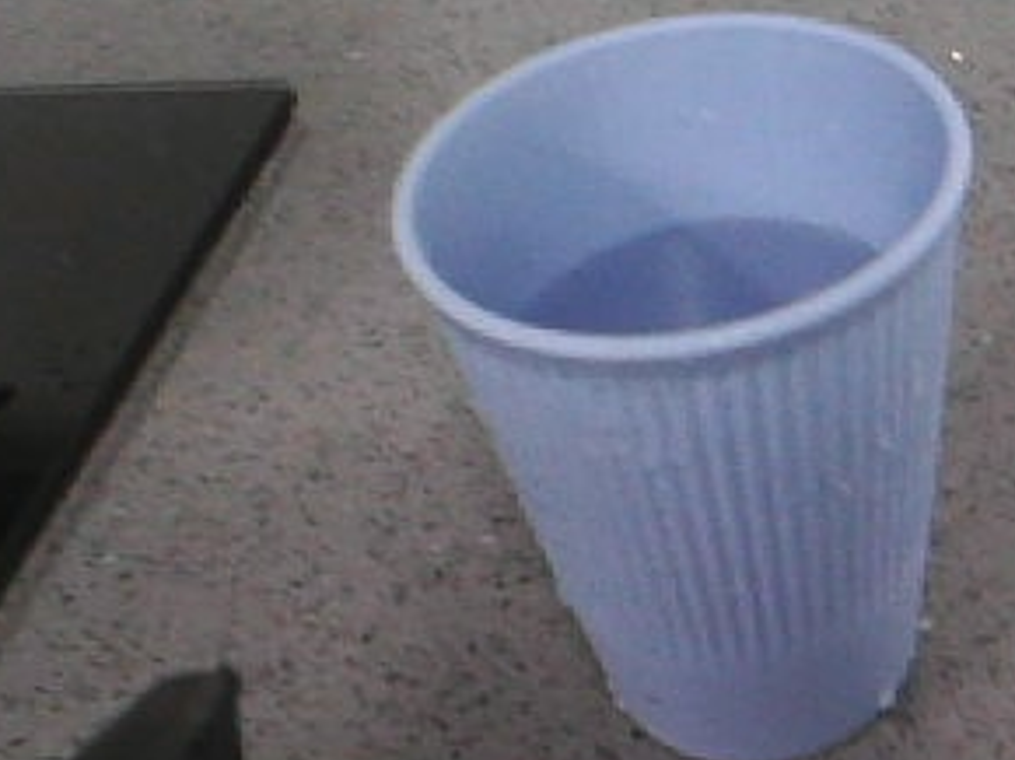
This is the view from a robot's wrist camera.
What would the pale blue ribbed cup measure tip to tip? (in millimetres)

Somewhere around 116 millimetres.

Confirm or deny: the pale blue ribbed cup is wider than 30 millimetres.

Yes.

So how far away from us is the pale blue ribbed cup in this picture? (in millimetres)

Roughly 291 millimetres.

